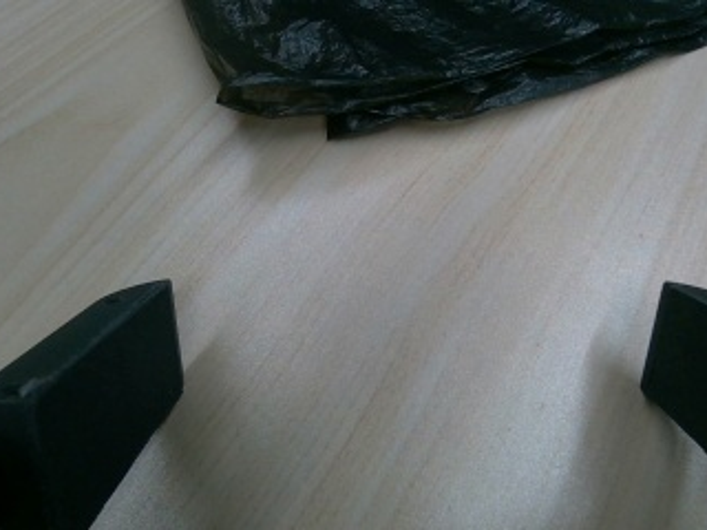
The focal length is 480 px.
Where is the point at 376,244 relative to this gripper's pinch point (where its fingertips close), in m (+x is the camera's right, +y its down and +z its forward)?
(-0.008, -0.012, 0.000)

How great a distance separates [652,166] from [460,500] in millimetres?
97

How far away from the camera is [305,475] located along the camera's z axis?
0.091m

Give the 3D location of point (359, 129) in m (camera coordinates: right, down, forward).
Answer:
(0.002, -0.036, 0.128)

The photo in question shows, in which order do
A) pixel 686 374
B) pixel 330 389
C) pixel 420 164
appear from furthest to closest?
pixel 420 164 → pixel 330 389 → pixel 686 374

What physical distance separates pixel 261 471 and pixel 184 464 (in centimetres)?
1.5

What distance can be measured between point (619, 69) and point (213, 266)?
0.414ft

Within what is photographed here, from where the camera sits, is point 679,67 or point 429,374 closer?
point 429,374

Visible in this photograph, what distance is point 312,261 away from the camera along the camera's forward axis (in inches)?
4.40

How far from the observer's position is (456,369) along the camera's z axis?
3.92 inches

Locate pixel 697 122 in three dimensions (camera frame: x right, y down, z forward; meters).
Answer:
(0.095, -0.039, 0.129)

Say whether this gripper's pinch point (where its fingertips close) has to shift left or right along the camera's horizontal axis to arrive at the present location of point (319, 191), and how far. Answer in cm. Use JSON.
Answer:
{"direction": "left", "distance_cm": 2.2}

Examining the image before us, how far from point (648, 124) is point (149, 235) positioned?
134 millimetres

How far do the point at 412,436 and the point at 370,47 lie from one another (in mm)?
100

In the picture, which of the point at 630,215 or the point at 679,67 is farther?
the point at 679,67

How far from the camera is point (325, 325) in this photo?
0.343 ft

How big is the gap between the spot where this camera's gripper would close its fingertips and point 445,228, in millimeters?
19

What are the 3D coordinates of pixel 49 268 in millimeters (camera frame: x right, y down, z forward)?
(-70, 1, 112)

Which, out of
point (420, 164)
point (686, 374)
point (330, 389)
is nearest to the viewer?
point (686, 374)

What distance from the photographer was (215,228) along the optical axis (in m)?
0.116

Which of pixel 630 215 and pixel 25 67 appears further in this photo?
pixel 25 67

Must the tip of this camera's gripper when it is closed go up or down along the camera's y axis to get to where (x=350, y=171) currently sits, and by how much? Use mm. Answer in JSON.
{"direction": "up", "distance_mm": 32}

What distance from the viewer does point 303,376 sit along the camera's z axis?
100 millimetres

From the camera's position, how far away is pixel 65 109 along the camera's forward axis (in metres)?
0.134

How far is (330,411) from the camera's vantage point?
9.6cm

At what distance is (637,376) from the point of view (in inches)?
3.87

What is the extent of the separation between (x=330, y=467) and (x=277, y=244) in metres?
0.051
